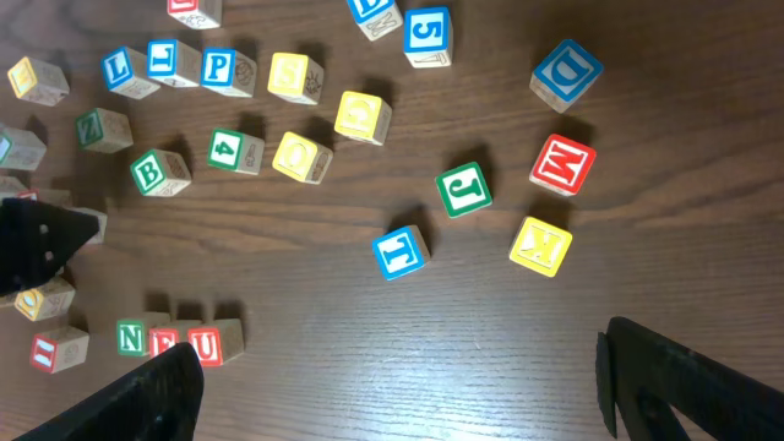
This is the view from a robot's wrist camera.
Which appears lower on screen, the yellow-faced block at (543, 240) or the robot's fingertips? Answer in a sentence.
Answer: The robot's fingertips are lower in the picture.
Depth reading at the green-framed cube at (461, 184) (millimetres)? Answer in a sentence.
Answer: Relative to the camera, the green-framed cube at (461, 184) sits at a depth of 264 millimetres.
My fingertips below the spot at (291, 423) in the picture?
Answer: No.
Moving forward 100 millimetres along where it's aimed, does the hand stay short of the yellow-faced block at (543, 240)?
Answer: yes
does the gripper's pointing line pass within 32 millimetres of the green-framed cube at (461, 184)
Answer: no
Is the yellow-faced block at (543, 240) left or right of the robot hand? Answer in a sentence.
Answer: Relative to my fingers, the yellow-faced block at (543, 240) is on my right.
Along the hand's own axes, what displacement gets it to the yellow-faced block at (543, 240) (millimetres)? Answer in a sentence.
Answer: In the gripper's frame, the offset from the fingertips to the yellow-faced block at (543, 240) is 97 millimetres right, 45 millimetres down and 151 millimetres forward.
